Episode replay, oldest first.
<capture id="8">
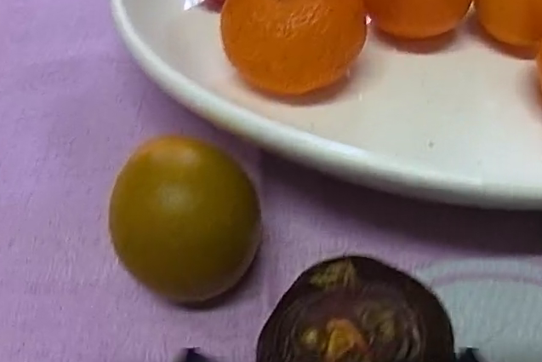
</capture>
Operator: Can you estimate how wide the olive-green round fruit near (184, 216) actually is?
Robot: 3.9 cm
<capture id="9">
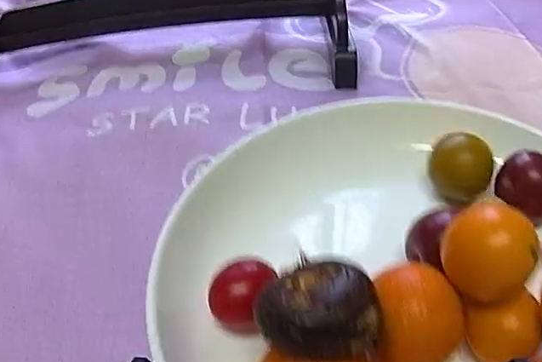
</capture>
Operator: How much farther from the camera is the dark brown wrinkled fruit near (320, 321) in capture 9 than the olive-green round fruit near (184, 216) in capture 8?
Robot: 5.3 cm
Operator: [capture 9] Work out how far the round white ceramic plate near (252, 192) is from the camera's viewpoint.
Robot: 26.9 cm
